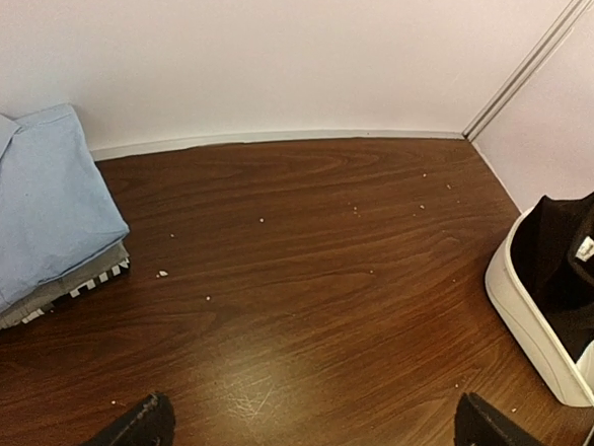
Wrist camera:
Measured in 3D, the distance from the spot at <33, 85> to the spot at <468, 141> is 87 cm.
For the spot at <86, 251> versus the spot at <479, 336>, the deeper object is the spot at <479, 336>.
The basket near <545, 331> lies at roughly 38 cm from the camera.
